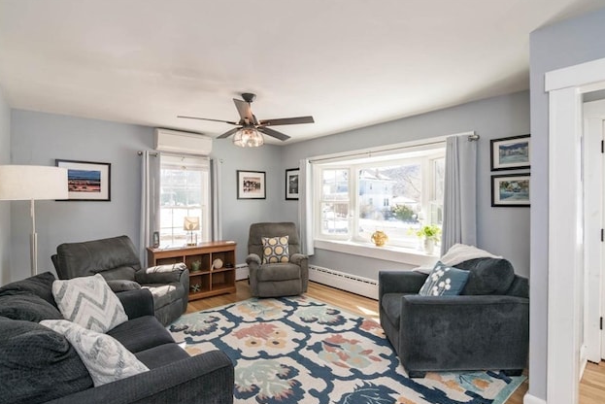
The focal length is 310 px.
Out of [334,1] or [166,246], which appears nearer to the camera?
[334,1]

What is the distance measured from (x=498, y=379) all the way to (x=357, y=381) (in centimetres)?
106

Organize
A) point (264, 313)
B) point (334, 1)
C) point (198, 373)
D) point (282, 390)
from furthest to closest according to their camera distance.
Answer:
point (264, 313)
point (282, 390)
point (334, 1)
point (198, 373)

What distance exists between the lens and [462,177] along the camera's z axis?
320 cm

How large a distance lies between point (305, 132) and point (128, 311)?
331 centimetres

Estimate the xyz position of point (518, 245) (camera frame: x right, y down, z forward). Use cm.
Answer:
(204, 41, 292)

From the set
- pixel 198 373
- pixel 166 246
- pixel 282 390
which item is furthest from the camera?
pixel 166 246

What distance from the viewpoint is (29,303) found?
157cm

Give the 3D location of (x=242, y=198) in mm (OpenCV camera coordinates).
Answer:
(-1039, -58, 5365)

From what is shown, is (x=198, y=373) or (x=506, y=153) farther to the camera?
(x=506, y=153)

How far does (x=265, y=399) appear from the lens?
2102mm

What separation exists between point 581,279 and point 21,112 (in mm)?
5383

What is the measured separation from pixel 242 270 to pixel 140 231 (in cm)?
176

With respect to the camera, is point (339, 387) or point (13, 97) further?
point (13, 97)

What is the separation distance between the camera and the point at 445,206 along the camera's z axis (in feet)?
11.0

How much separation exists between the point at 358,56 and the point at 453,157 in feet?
5.52

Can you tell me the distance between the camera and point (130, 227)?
4.23m

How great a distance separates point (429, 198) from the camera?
13.0ft

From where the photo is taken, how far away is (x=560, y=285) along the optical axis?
179cm

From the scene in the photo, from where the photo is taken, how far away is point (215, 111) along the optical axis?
357 centimetres

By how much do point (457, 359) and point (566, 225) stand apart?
1.24 meters

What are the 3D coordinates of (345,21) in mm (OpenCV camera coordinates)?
(248, -1043, 1798)

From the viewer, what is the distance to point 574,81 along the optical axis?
5.73 ft
